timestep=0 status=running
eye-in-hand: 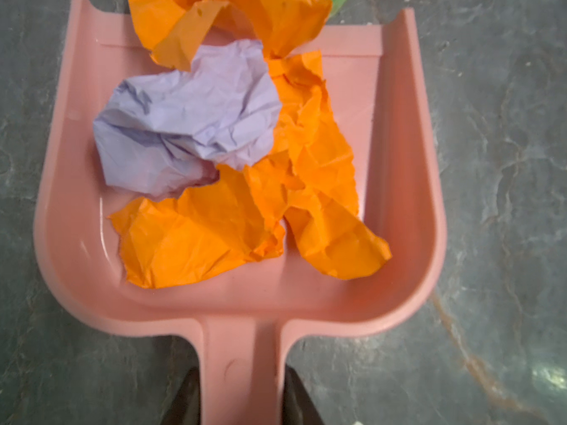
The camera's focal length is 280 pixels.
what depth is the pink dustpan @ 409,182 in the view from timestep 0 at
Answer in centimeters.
11.7 centimetres.
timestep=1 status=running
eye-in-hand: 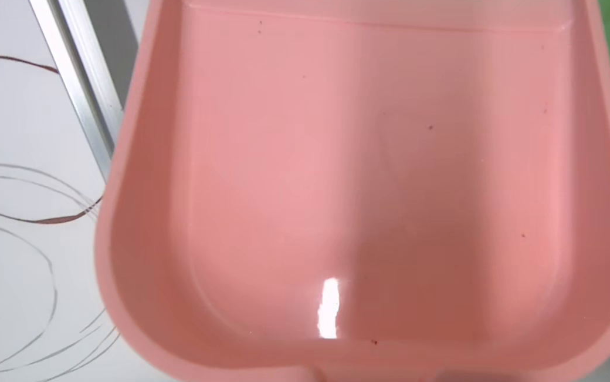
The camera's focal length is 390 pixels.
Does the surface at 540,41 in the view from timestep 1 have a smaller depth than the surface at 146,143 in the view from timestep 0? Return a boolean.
False
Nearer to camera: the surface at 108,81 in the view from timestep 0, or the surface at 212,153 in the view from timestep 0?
The surface at 212,153 in the view from timestep 0.
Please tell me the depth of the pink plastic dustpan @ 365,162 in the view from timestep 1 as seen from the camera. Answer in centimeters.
13.1 centimetres.
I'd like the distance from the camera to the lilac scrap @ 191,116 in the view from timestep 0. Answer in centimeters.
9.3 centimetres.
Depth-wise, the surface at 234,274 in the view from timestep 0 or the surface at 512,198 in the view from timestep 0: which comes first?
The surface at 234,274 in the view from timestep 0.
